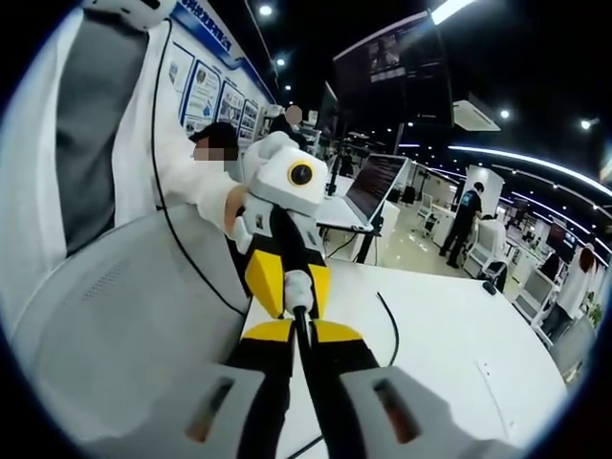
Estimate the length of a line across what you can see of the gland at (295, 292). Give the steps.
Physical size ≈ 1.8 cm
Edge pixels: (284, 292), (312, 292)
Size in pixels = 312 - 284 = 28 px
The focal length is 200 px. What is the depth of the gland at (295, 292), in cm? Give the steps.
Distance from the camera = focal length × physical size / size in pixels = 200 × 1.8 / 28 = 12.9 cm
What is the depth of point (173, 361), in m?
0.187
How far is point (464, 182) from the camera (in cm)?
428.8
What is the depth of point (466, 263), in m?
2.346
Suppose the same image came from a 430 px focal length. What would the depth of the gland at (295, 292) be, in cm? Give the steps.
Distance from the camera = focal length × physical size / size in pixels = 430 × 1.8 / 28 = 27.6 cm
